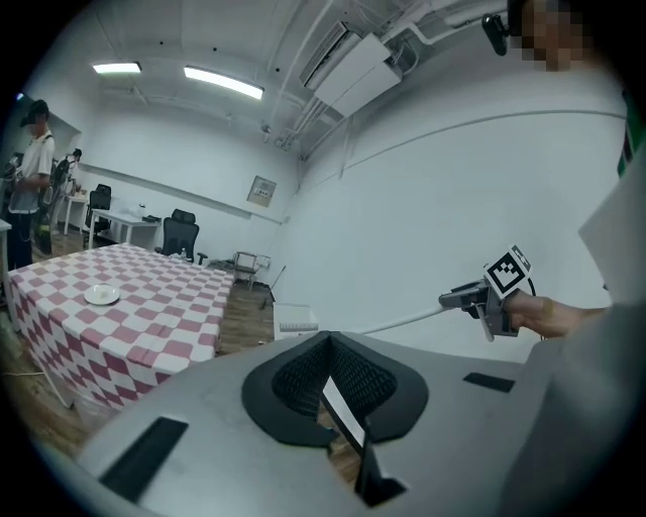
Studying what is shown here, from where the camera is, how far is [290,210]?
310.1 cm

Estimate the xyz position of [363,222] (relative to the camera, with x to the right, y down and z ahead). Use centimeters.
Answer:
(30.0, -27.9, 117.8)

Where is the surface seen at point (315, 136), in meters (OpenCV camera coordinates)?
(-0.198, -2.250, 2.403)

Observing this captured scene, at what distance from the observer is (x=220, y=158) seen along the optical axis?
2264 millimetres

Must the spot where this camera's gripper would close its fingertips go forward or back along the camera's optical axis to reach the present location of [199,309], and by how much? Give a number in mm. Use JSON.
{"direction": "forward", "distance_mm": 415}

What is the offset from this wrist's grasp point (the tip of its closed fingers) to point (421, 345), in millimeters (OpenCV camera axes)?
(447, 368, 492)

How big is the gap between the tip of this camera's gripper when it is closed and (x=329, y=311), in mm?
1213

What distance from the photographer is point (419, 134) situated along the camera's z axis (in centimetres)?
83.8

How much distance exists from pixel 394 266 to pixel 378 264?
123 mm

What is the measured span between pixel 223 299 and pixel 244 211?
259.0cm

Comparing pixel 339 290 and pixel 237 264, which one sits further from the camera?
pixel 237 264

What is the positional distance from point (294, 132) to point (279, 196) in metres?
1.294

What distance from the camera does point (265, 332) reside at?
1671mm

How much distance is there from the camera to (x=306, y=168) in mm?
3096

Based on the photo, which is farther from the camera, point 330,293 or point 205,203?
point 205,203

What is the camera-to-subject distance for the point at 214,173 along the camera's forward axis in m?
2.281

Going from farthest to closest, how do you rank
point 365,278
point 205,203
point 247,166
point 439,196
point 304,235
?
point 247,166 → point 205,203 → point 304,235 → point 365,278 → point 439,196

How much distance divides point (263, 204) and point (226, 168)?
1039 mm

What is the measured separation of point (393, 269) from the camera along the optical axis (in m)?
0.863

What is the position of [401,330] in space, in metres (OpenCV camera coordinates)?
(0.394, 0.384, 0.713)

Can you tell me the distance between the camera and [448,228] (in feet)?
2.076

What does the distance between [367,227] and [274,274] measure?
230.4 cm

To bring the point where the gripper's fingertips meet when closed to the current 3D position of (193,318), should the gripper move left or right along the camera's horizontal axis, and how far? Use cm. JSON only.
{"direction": "left", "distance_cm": 51.5}

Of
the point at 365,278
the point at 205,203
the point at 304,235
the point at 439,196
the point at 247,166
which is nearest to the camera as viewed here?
the point at 439,196

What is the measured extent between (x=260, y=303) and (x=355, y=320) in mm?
1916

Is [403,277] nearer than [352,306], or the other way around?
[403,277]

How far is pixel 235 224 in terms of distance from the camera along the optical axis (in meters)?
2.721
